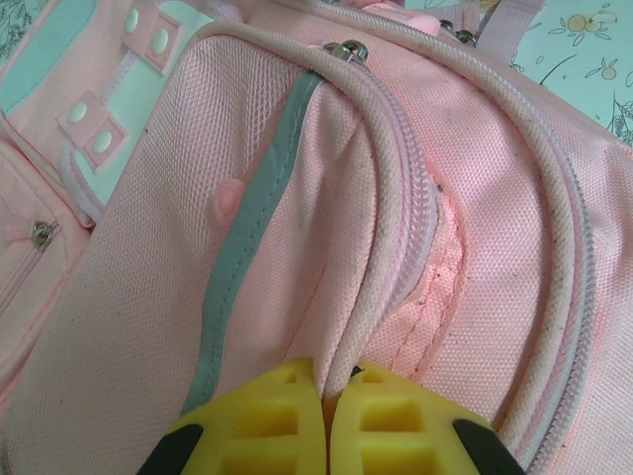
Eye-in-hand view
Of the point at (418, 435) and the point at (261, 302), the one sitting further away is the point at (261, 302).
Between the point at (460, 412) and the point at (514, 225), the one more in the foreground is the point at (460, 412).
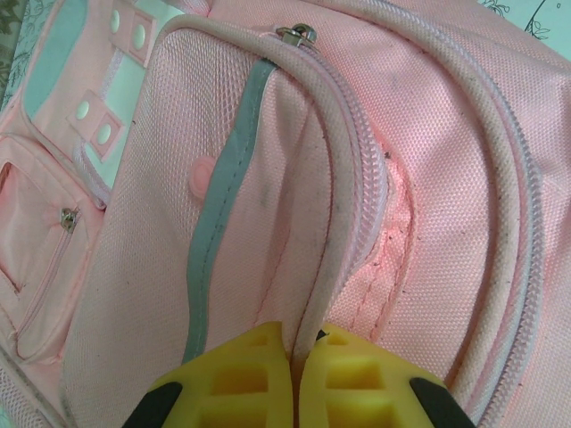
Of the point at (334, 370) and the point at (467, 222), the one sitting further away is the point at (467, 222).
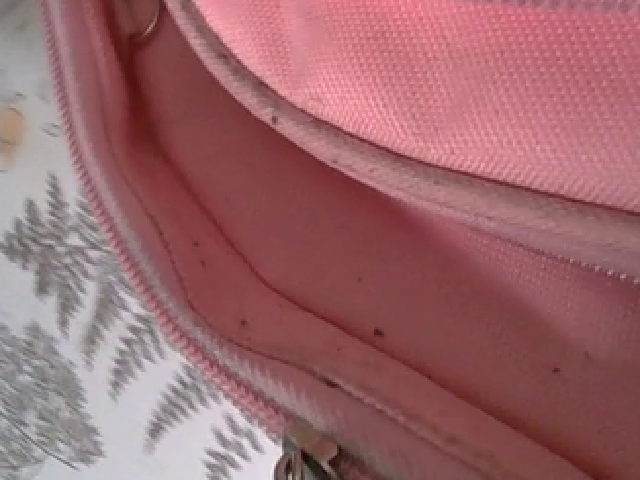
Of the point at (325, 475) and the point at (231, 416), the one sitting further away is the point at (231, 416).
